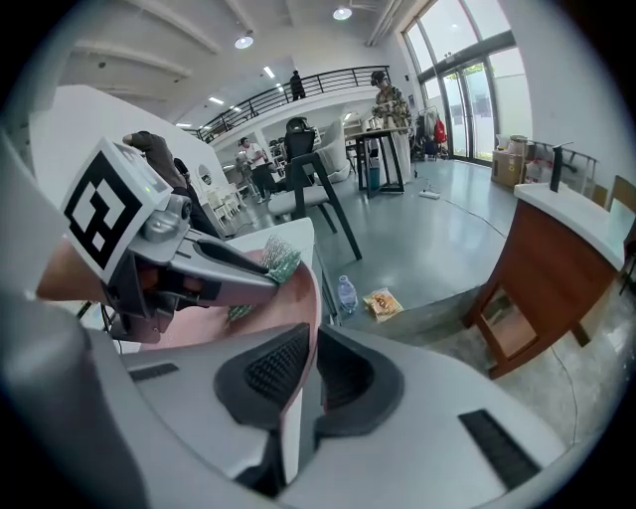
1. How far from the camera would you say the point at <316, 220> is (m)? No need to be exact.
1.6
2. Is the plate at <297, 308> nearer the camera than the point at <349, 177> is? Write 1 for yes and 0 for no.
1
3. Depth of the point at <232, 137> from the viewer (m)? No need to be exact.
4.1
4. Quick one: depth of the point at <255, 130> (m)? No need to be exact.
4.1
